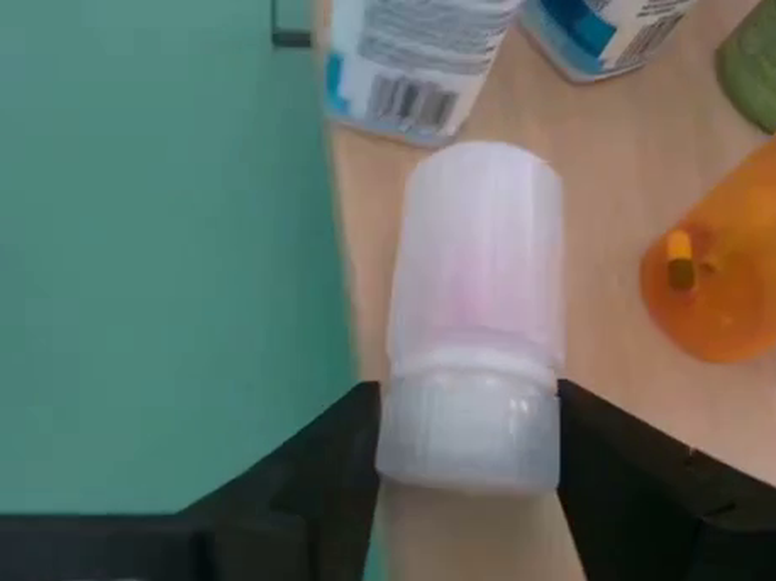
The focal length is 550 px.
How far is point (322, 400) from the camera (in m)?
0.26
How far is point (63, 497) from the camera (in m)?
0.22
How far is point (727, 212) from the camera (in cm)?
11.3
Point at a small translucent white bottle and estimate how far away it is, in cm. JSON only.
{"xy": [470, 403], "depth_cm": 9.0}
